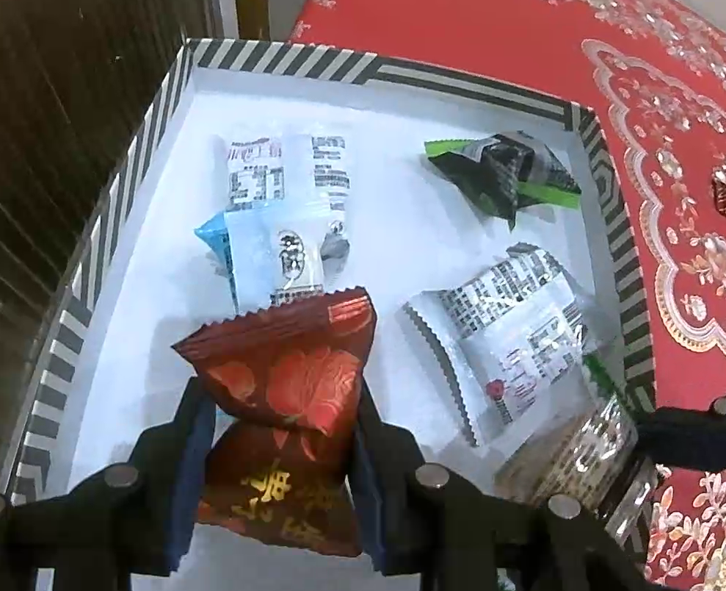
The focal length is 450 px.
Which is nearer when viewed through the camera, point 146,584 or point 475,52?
point 146,584

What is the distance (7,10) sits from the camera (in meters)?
0.191

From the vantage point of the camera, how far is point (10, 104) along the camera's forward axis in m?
0.231

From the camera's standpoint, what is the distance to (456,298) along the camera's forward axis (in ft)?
0.558

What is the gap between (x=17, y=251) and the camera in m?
0.283

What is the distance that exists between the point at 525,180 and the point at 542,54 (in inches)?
6.91

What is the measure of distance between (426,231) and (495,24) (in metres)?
0.219

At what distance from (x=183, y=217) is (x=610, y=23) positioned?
1.473 ft

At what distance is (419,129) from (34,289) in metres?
0.341

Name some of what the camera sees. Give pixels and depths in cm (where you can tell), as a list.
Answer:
- red patterned cloth (648, 62)
- green-black packet (501, 179): 18.3 cm
- white striped-rim box (281, 62): 20.2 cm
- light blue packet (266, 253): 14.4 cm
- dark red snack packet (288, 385): 9.7 cm

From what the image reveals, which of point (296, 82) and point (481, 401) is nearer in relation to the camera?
point (481, 401)

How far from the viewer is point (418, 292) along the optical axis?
18.9 cm

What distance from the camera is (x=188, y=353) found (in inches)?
3.86

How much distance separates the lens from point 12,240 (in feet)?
0.898

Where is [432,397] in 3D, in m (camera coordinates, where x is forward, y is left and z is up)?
(0.172, -0.028, -0.039)

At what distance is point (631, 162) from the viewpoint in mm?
257

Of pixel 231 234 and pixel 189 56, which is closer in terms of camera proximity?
pixel 231 234

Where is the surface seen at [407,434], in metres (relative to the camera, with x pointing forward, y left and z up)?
(0.097, -0.011, -0.031)
